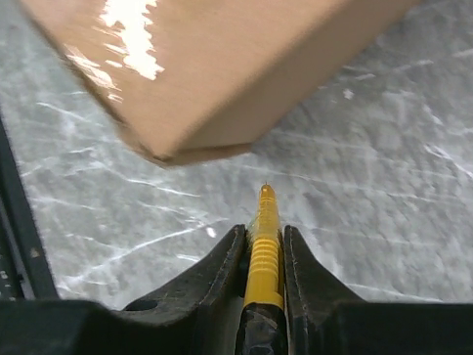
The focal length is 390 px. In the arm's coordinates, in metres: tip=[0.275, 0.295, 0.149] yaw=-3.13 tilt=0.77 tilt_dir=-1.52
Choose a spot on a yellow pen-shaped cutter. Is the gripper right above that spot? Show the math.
Yellow pen-shaped cutter: pixel (267, 247)
Where the gripper would land: (264, 235)
Gap right in the picture ≈ 0.003 m
Gap up in the picture ≈ 0.003 m
Picture right, in the arm's axes = (cos(yaw), sin(yaw)) = (cos(-3.13), sin(-3.13)) = (-1.000, -0.012)
Picture up, in the arm's axes = (-sin(yaw), cos(yaw)) = (0.012, -1.000)
Move = gap right × picture right + gap up × picture up = 0.003 × (-1.000, -0.012) + 0.003 × (0.012, -1.000) = (-0.003, -0.003) m
New position = tip + move = (0.275, 0.295) + (-0.003, -0.003) = (0.272, 0.292) m
Distance to move = √((-0.003)² + (-0.003)²) = 0.004 m
Lined up (within 0.02 m)? 0.004 < 0.02, so yes
